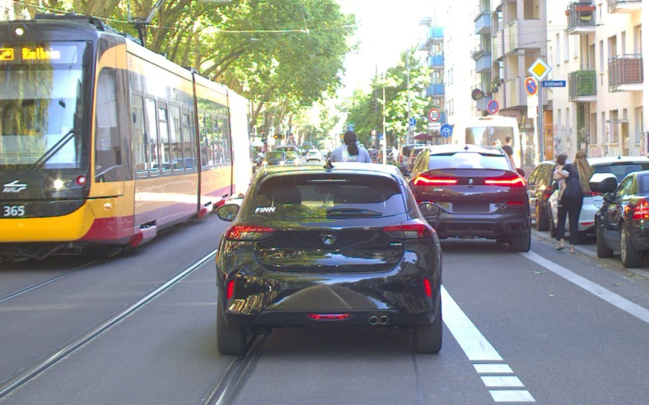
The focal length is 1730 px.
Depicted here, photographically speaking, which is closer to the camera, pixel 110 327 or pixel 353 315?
pixel 353 315

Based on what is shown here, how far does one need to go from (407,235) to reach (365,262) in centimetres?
36

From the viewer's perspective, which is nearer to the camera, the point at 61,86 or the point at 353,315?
the point at 353,315

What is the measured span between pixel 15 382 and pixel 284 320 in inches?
75.0

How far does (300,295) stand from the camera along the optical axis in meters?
12.3

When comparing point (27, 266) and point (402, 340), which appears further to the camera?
point (27, 266)

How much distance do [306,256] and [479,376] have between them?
1543 mm

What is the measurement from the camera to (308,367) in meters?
12.4

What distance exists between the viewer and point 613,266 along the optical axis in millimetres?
23991

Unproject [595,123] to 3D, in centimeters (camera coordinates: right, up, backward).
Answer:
(1165, 338, -7426)

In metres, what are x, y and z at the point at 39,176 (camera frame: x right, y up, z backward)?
(-3.92, 0.36, -23.92)

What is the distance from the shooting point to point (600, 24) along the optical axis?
68.1 m

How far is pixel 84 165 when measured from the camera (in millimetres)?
24014

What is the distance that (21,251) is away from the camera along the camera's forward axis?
1039 inches

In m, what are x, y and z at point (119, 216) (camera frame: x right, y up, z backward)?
(-2.86, -0.20, -24.21)

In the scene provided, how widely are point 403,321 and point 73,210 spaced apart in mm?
12039

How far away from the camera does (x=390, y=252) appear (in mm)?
12370

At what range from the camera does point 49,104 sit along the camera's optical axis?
26.0 metres

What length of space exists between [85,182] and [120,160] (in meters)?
0.70

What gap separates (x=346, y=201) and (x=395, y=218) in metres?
0.41

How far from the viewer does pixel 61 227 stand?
23.8 metres

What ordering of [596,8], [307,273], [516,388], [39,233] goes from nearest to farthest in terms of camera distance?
[516,388]
[307,273]
[39,233]
[596,8]

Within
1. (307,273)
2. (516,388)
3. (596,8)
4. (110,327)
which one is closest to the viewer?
(516,388)
